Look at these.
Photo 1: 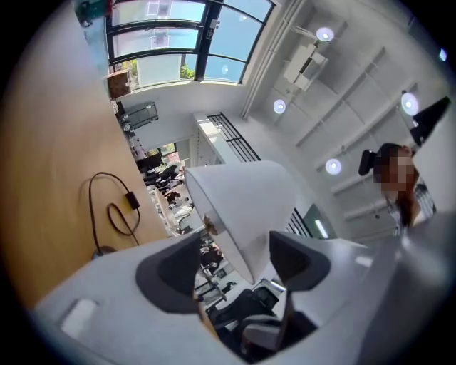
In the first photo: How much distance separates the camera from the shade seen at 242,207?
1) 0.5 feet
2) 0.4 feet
2
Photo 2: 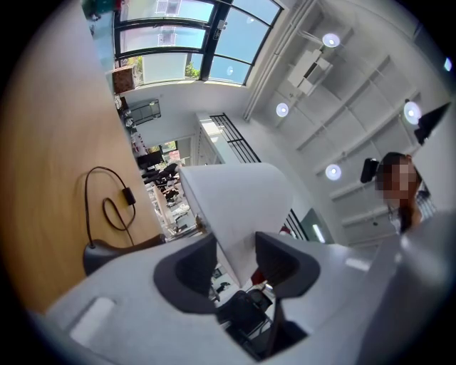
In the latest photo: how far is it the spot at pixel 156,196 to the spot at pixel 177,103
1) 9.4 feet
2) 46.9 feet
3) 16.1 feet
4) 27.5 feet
1
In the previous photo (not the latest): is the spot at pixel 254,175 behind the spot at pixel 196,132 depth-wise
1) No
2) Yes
1
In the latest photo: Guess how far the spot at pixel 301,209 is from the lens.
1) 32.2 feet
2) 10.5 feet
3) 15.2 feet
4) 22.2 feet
2
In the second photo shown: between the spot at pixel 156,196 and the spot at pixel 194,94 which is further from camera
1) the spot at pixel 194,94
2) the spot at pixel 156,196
1
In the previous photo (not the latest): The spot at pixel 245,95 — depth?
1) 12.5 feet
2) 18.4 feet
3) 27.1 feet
1
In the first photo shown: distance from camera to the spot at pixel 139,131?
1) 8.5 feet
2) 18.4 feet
1
